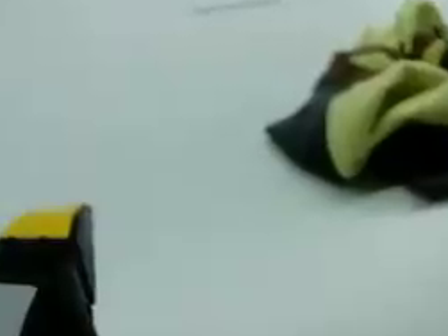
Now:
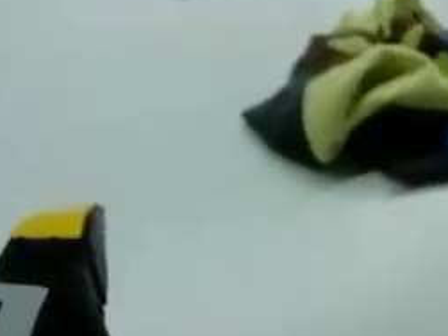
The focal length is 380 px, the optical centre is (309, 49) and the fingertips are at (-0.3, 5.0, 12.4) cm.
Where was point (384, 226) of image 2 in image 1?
[404, 239]
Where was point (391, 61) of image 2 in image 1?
[413, 78]
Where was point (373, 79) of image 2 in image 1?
[396, 96]
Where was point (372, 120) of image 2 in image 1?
[394, 136]
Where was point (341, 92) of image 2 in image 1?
[364, 108]
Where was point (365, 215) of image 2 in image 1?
[385, 228]
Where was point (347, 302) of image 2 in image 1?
[366, 314]
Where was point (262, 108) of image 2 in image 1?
[286, 123]
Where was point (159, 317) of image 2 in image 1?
[172, 324]
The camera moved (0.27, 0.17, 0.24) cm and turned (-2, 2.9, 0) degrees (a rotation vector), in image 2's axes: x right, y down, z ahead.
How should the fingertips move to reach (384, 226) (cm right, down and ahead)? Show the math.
Same point in image 1: (404, 239)
Lens distortion: too large to triangulate
Depth by eye ≈ 21.4 cm
Right of the camera ≈ 4.6 cm
Down from the camera ≈ 10.9 cm
From the fingertips = (right, down, depth) - fingertips = (4.6, 10.9, 21.4) - (-0.3, 5.0, 12.4) = (4.9, 5.9, 9.0) cm
Would the fingertips close on that exact spot? no
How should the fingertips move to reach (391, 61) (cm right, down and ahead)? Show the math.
Same point in image 1: (413, 78)
Lens distortion: small
With the camera's turn undone = (413, 78) rotated by (2, -2.9, 0) degrees = (392, 64)
Disparity in y = 64 - 61 = 3 px, too small to triangulate
Depth by eye ≈ 25.3 cm
Right of the camera = (x - centre x) · depth / focal length = (391 - 309) · 25.3 / 380 = 5.5 cm
Down from the camera = (y - centre y) · depth / focal length = (61 - 49) · 25.3 / 380 = 0.8 cm
From the fingertips = (right, down, depth) - fingertips = (5.5, 0.8, 25.3) - (-0.3, 5.0, 12.4) = (5.8, -4.2, 12.9) cm
Would the fingertips close on that exact spot? no
